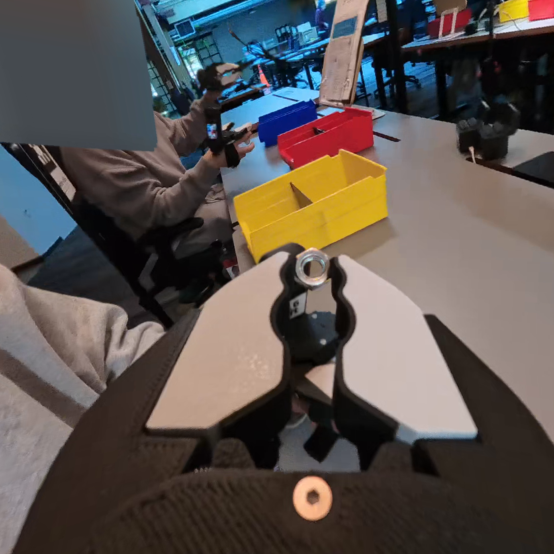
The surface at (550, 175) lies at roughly 541 mm from the camera.
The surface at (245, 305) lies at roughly 100 mm from the camera.
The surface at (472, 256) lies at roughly 463 mm from the camera.
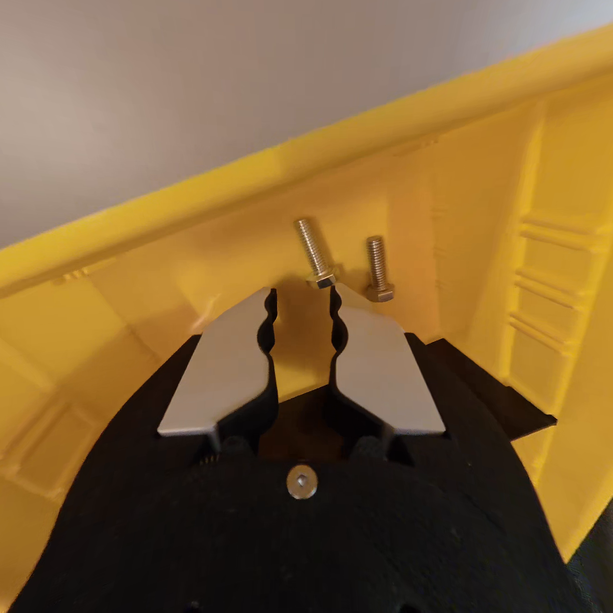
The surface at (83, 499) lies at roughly 51 mm from the camera.
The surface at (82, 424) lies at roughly 106 mm from the camera.
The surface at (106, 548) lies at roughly 42 mm from the camera.
